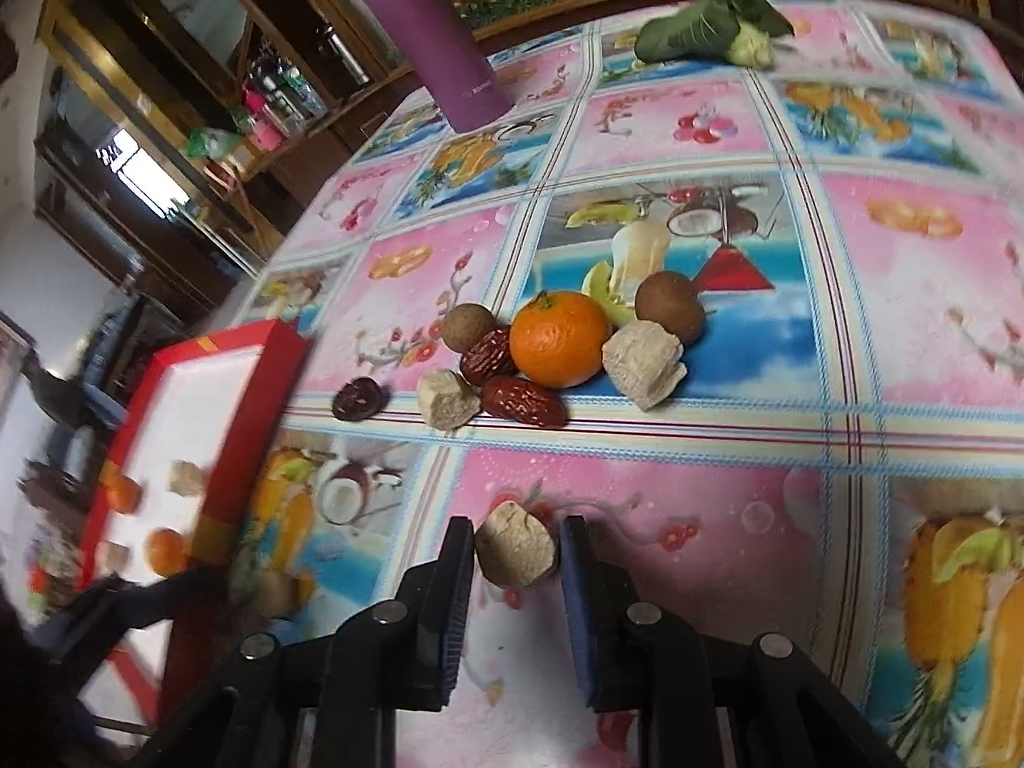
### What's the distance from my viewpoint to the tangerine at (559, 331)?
137 mm

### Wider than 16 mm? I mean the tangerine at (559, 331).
yes

